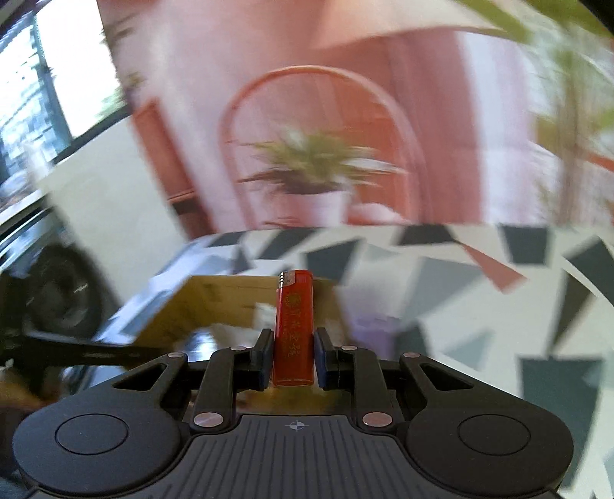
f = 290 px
(1) the red lighter near (x=292, y=357), width
1. 92mm
2. 30mm
3. 53mm
4. 17mm
Solution: 4
(2) I want to know how far the red lighter near (x=292, y=357) is from the camera.
1. 171mm
2. 121mm
Solution: 2
